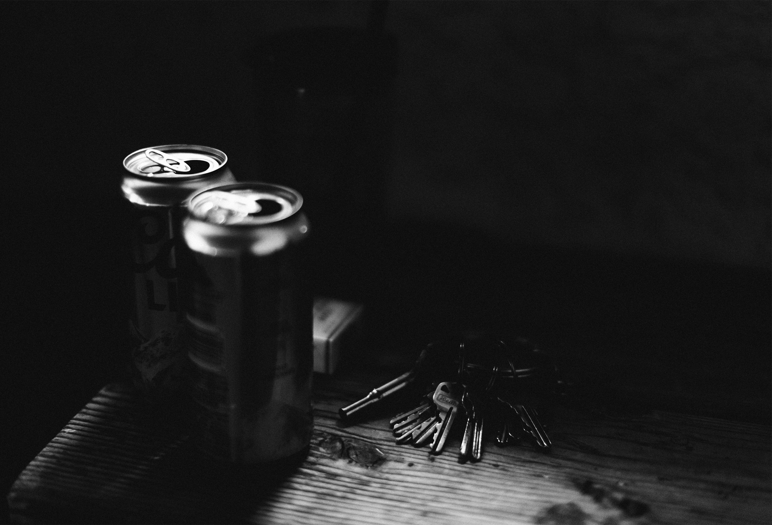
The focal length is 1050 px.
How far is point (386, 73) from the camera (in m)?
0.671
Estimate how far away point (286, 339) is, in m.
0.492
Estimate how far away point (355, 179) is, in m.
0.688
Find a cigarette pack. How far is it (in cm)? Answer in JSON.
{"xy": [332, 330], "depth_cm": 61.2}
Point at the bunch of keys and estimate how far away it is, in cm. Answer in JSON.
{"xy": [472, 394], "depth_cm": 56.8}
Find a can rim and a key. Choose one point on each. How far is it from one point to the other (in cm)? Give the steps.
Can rim: at (247, 185), depth ≈ 50.4 cm
Key: at (448, 416), depth ≈ 55.6 cm
Offset in the image plane ≈ 15.5 cm
Depth offset = 55.6 - 50.4 = 5.2 cm
Distance = sqrt(offset in the image plane^2 + depth offset^2) = sqrt(15.5^2 + 5.2^2) = 16.3 cm
